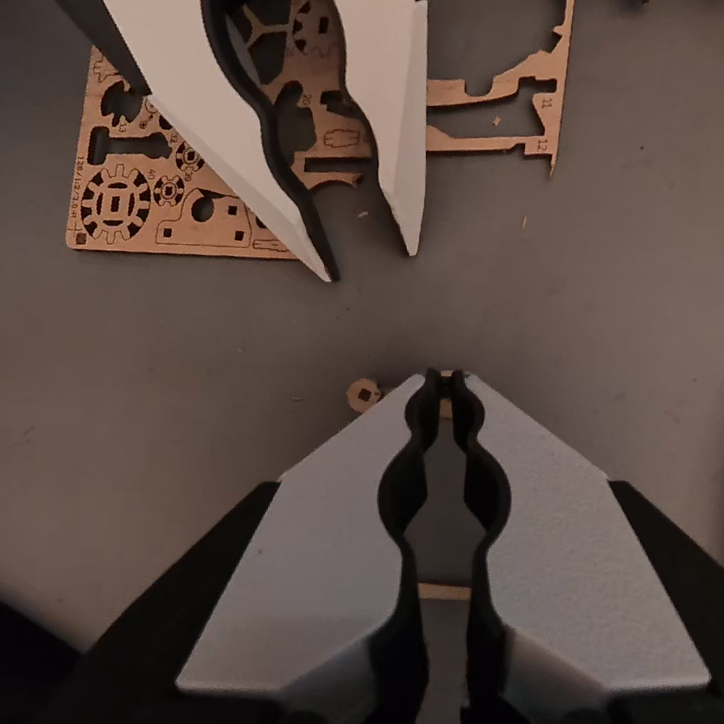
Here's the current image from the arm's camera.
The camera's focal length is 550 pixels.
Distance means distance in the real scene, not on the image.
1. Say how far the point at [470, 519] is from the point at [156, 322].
roughly 13.8 cm
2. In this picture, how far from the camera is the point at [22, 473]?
roughly 22.7 cm
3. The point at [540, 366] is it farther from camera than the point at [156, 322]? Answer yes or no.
no
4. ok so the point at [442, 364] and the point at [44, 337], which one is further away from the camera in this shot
the point at [44, 337]
